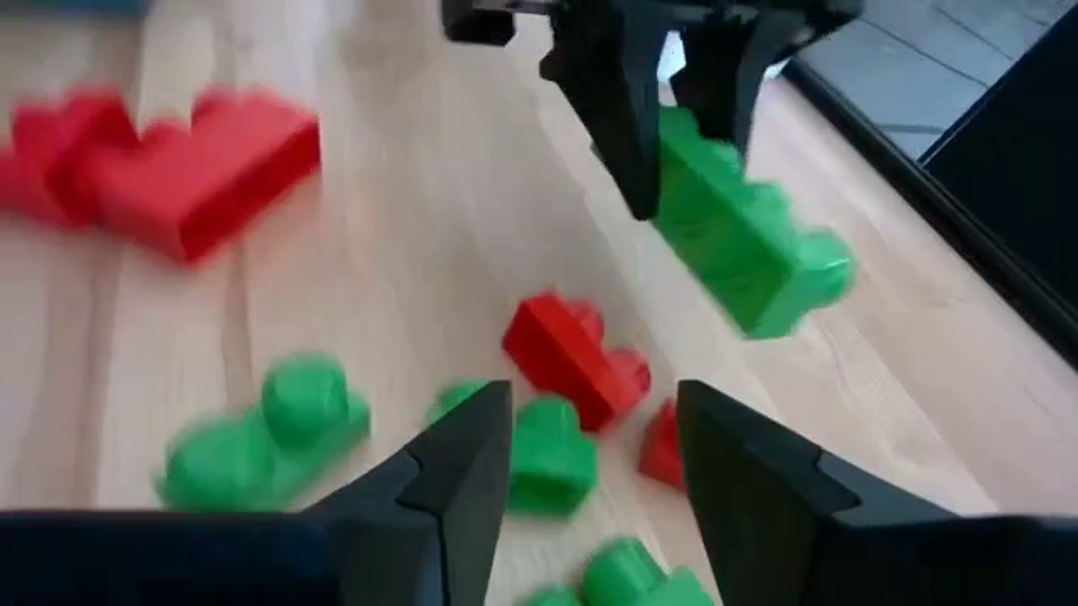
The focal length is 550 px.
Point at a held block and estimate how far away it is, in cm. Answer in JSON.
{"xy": [741, 238], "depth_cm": 17.8}
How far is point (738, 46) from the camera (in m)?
0.227
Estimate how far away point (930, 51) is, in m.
3.244
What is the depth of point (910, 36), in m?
3.311
